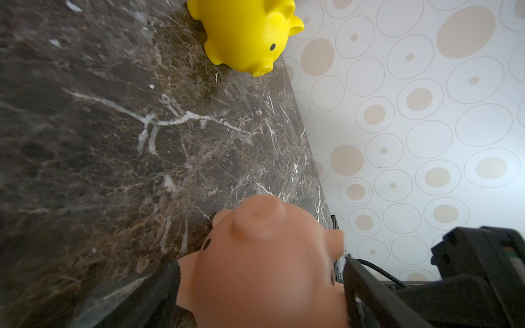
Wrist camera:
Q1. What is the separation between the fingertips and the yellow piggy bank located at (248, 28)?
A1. ~21.1 cm

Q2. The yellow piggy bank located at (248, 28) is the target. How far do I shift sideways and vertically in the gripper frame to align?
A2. left 1.1 cm, up 12.1 cm

